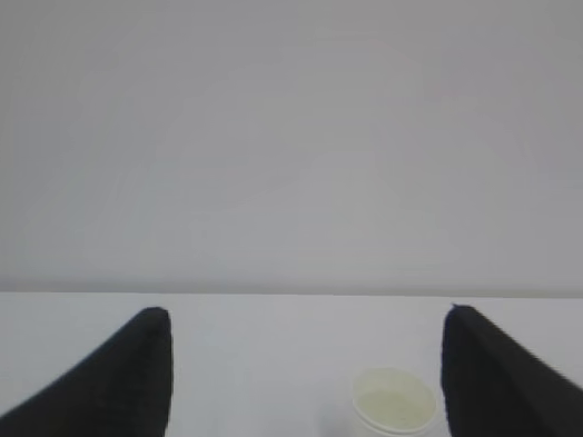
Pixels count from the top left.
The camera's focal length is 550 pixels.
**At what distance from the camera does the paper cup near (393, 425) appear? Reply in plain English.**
Depth: 40.7cm.

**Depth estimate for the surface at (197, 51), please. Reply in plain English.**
About 56.9cm from the camera.

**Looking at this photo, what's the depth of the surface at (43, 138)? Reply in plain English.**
Estimated at 61.2cm.

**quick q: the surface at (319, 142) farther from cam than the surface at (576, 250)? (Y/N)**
N

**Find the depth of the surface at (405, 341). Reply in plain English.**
Approximately 63.1cm.

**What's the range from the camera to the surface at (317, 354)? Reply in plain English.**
59.9cm, roughly.

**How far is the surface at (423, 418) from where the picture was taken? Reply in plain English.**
Depth: 42.2cm.

